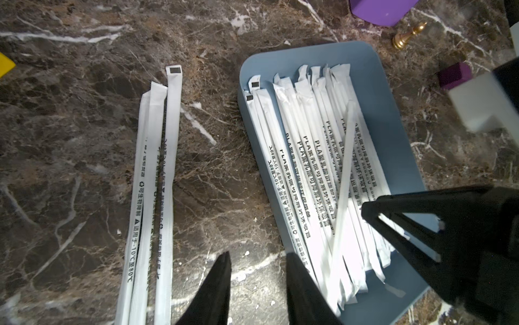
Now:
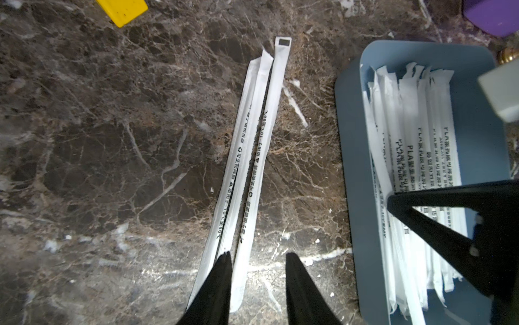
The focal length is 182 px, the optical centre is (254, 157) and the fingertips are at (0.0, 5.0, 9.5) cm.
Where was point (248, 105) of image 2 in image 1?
[144, 138]
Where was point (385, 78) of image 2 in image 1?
[274, 86]
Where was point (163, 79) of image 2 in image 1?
[43, 132]
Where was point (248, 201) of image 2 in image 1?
[160, 234]
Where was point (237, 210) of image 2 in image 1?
[148, 246]
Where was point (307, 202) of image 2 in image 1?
[229, 218]
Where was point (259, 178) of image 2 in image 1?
[168, 208]
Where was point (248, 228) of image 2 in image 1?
[163, 261]
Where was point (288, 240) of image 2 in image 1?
[214, 261]
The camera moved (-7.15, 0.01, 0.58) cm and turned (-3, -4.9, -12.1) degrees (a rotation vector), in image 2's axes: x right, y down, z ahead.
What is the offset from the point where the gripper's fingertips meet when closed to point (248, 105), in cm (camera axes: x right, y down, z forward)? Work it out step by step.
Match in image 1: (144, 138)
Lens distortion: small
With the camera's turn undone = (144, 138) rotated by (3, 4.9, 12.1) degrees = (170, 109)
Shift in x = 170 - 248 = -78 px
Pixels from centre = 170 - 254 = -84 px
Depth = (focal length * move right - pixels from centre * move ahead) / shift = (182 * (-7.15) - (-84) * 0.58) / (-78) = (-1301.3 - (-48.72)) / (-78) = -1252.58 / (-78) = 16.1 cm
Right of the camera: about -0.6 cm
Down from the camera: about -4.3 cm
Offset = (right, down, depth) - fingertips = (-0.6, -4.3, 16.1) - (0.0, 5.0, 9.5) = (-0.6, -9.3, 6.6) cm
Between the fingers? no
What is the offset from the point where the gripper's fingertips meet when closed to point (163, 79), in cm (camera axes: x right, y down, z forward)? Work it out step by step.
Match in image 1: (43, 132)
Lens distortion: small
With the camera's turn undone = (43, 132) rotated by (3, 4.9, 12.1) degrees = (83, 86)
Shift in x = 83 - 163 = -80 px
Pixels from centre = 83 - 254 = -171 px
Depth = (focal length * move right - pixels from centre * move ahead) / shift = (182 * (-7.15) - (-171) * 0.58) / (-80) = (-1301.3 - (-99.18)) / (-80) = -1202.12 / (-80) = 15.0 cm
Right of the camera: about -7.6 cm
Down from the camera: about -6.0 cm
Offset = (right, down, depth) - fingertips = (-7.6, -6.0, 15.0) - (0.0, 5.0, 9.5) = (-7.6, -11.0, 5.5) cm
Between the fingers? no
